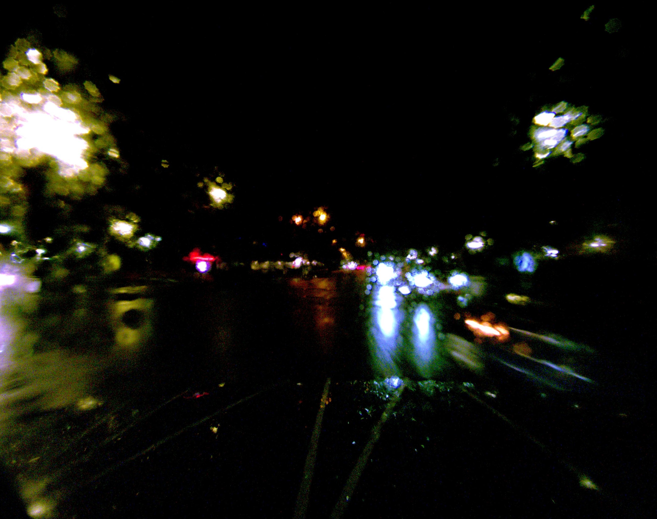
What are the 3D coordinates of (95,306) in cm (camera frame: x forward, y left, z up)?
(1027, 1042, -196)

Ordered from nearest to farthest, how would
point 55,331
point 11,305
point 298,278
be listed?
point 55,331, point 11,305, point 298,278

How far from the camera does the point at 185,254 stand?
176 feet

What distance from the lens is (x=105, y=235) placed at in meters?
49.4

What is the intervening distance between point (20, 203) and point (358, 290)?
71.6 metres

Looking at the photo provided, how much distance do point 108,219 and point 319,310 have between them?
66571 mm

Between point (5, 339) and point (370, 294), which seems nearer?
point (5, 339)

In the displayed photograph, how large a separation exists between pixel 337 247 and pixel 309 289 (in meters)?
54.1

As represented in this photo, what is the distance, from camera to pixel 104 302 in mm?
10645

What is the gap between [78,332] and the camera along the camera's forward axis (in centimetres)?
605

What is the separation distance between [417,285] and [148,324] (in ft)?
30.4

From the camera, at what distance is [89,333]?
6.01 metres

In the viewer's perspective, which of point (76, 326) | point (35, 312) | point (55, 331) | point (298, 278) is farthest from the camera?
point (298, 278)

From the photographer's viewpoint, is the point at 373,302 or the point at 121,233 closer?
the point at 373,302

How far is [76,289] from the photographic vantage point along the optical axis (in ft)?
54.6

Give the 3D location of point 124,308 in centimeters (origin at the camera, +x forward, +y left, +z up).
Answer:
(931, 828, -185)

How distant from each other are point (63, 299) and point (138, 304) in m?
5.70

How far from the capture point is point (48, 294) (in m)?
14.2

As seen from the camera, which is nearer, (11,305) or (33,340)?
(33,340)

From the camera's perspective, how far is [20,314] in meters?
8.60

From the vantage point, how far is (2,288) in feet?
54.1

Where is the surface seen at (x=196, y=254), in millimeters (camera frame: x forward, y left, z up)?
(52147, 30144, 1631)

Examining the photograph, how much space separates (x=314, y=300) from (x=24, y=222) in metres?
67.7
